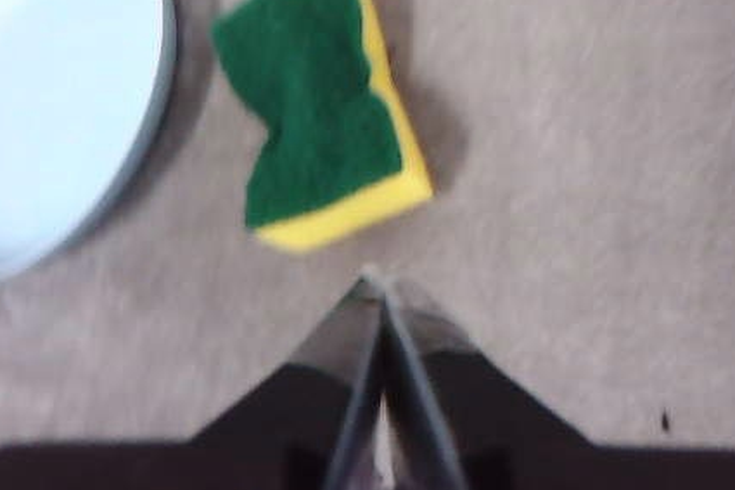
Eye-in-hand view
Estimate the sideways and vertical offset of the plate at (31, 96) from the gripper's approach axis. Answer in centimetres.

18.6 cm to the left, then 5.5 cm down

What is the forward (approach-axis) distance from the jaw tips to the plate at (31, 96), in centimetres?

~27.8 cm

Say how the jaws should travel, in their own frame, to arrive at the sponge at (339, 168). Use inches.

0.6 in to the left, then 1.3 in down, then 5.2 in forward

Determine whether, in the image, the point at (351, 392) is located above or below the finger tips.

below

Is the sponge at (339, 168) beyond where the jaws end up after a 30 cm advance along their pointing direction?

no

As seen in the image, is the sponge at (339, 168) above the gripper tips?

yes

